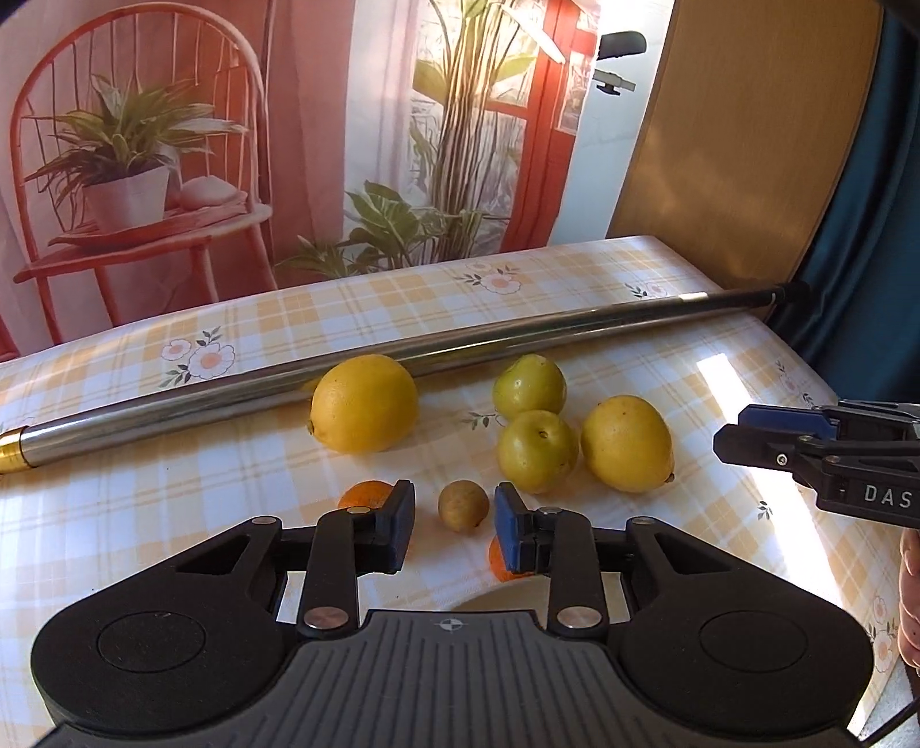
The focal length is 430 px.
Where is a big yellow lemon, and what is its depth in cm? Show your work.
Location: (365, 401)
Edges: (311, 404), (417, 404)
Span in pixels = 417 - 311 = 106 px
Physical span ≈ 5.9 cm
Distance = focal length × physical span / span in pixels = 430 × 5.9 / 106 = 23.9 cm
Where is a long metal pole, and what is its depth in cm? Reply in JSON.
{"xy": [167, 411], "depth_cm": 22.6}
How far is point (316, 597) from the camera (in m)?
0.065
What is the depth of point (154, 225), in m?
0.487
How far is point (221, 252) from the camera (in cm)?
56.9
